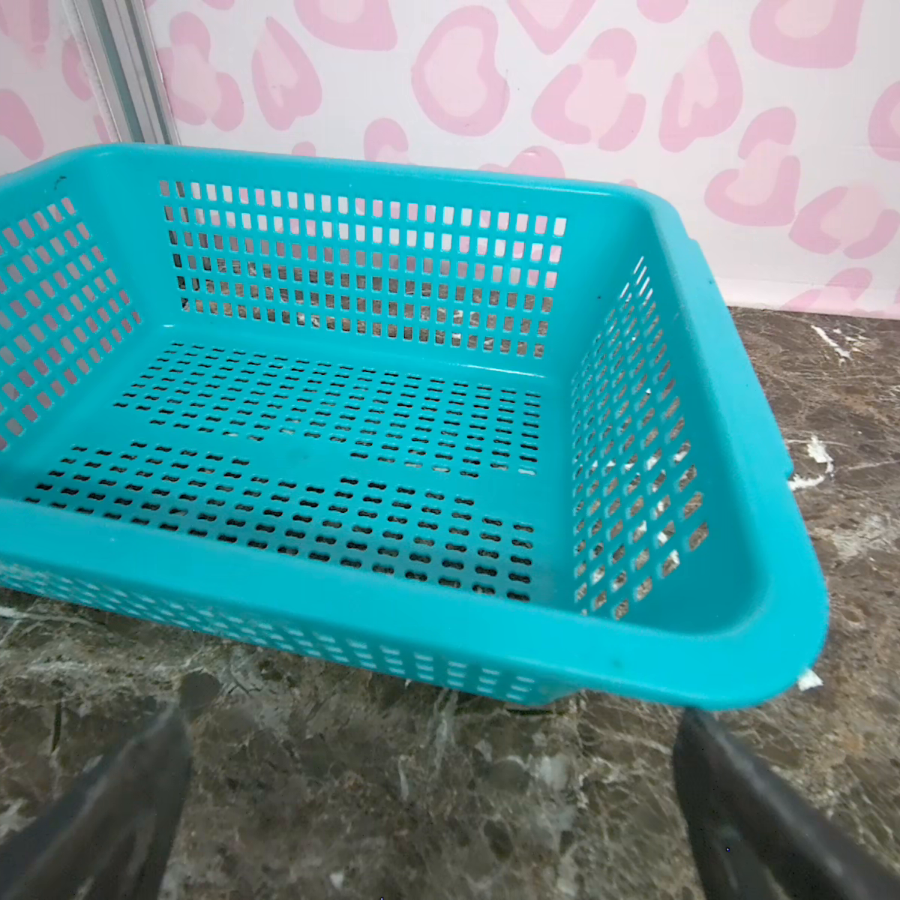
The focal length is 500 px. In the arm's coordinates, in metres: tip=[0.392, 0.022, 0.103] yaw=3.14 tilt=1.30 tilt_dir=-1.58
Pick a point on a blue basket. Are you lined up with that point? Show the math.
Blue basket: pixel (271, 576)
Spot straight below the gripper: (414, 862)
Error right in the picture ~ -0.032 m
Error up in the picture ~ 0.028 m
Picture right, in the arm's axes = (cos(yaw), sin(yaw)) = (cos(3.14), sin(3.14)) = (-1.000, 0.002)
Picture up, in the arm's axes = (-sin(yaw), cos(yaw)) = (-0.002, -1.000)
Move = error right * picture right + error up * picture up = -0.032 * (-1.000, 0.002) + 0.028 * (-0.002, -1.000) = (0.032, -0.028) m
Goal = tip + move = (0.392, 0.022) + (0.032, -0.028) = (0.424, -0.006) m
Length of the move = sqrt(0.032**2 + (-0.028)**2) = 0.043 m
Lined up (within 0.02 m)? 0.043 >= 0.02, so no
